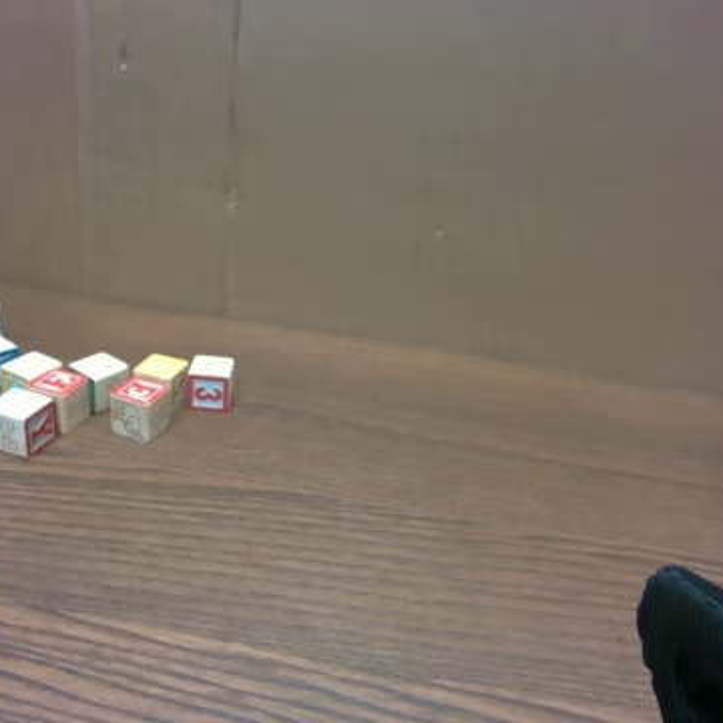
[request] Sideways, where's the cube at x=21, y=414 compared to the fingertips? [cm]
[reply] left: 19.1 centimeters
[request] Give the depth of the cube at x=21, y=414 relative to the camera. [cm]
[reply] approximately 39.8 centimeters
